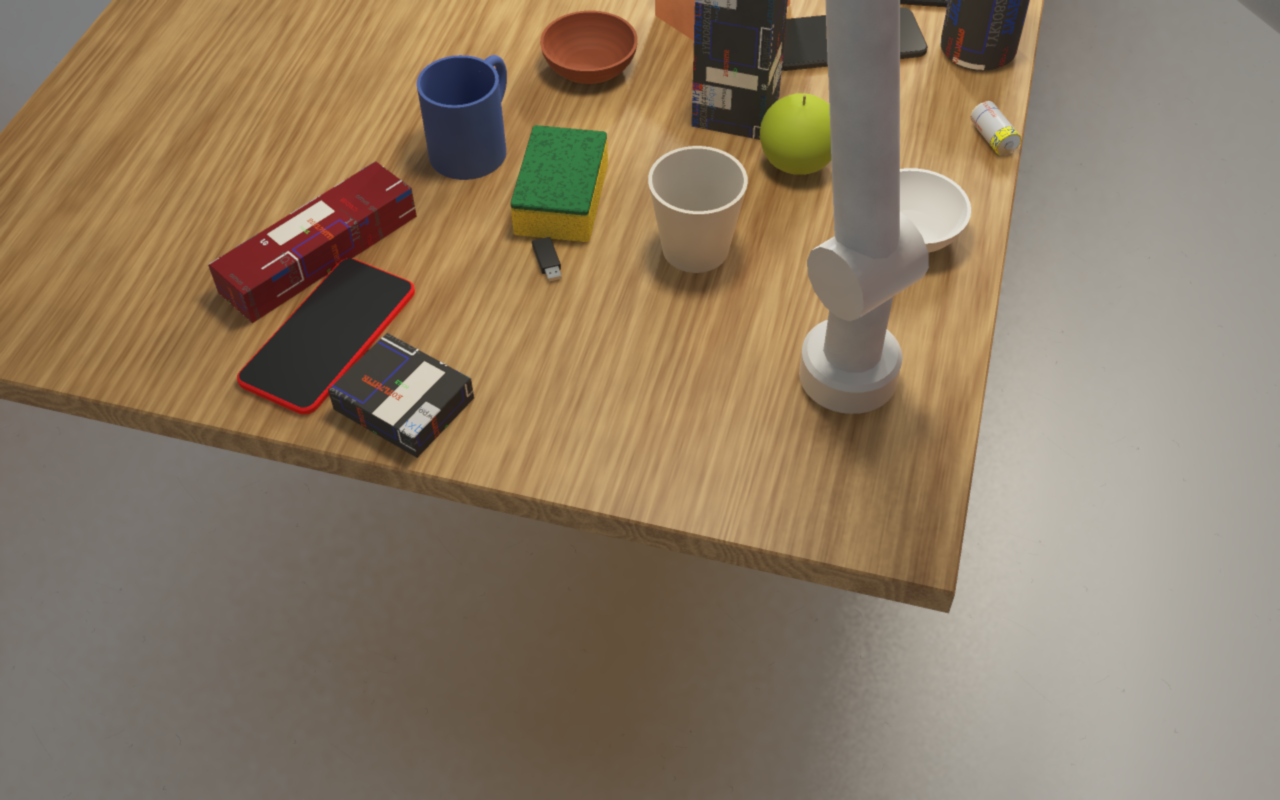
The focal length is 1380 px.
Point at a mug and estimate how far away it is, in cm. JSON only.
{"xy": [466, 127], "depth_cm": 123.2}
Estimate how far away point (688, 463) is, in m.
1.076
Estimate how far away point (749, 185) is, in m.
1.272
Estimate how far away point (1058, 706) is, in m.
1.615
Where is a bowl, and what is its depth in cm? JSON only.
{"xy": [589, 46], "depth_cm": 139.3}
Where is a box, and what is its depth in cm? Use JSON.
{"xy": [312, 241], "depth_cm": 118.0}
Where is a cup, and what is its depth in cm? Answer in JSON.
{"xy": [697, 190], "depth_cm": 121.0}
